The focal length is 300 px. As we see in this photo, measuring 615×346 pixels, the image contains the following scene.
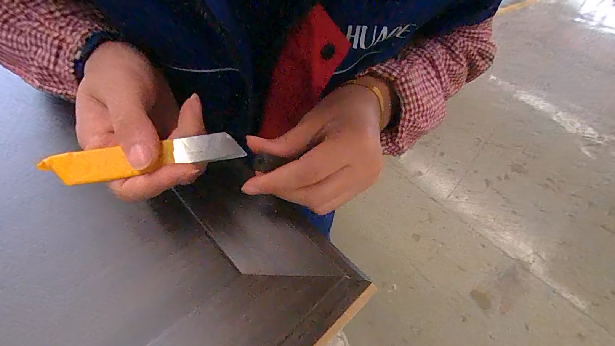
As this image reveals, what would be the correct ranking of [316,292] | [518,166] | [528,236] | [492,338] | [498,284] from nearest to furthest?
1. [316,292]
2. [492,338]
3. [498,284]
4. [528,236]
5. [518,166]

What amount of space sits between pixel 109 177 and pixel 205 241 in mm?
73

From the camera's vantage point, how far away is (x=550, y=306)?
4.101ft

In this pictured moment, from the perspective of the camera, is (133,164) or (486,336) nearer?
(133,164)

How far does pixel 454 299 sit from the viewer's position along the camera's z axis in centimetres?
121.4

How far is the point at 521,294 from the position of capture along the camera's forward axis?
1259 millimetres

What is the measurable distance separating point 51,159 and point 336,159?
0.162 metres

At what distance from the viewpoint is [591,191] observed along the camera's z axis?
1780 millimetres

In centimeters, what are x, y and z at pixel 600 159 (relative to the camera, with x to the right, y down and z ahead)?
(192.3, -8.9, 194.0)

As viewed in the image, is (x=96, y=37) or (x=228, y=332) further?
(x=96, y=37)

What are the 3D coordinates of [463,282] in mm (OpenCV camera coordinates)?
(660, 462, 1247)

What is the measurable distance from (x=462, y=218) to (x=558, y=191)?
752mm

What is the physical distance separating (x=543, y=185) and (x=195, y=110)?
7.050 ft

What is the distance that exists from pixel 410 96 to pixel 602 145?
103.60 inches

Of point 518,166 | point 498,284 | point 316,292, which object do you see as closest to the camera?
point 316,292

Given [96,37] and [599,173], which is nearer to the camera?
[96,37]

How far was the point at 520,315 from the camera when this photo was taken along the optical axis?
1.200 meters

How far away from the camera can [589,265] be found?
144.9cm

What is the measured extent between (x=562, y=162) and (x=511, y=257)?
1.077 m

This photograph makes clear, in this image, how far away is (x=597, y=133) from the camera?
6.979 ft

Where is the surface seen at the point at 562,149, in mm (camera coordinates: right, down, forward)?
(1755, -161, 2038)

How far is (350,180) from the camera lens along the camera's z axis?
0.194 metres

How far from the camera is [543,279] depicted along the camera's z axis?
133.5 cm
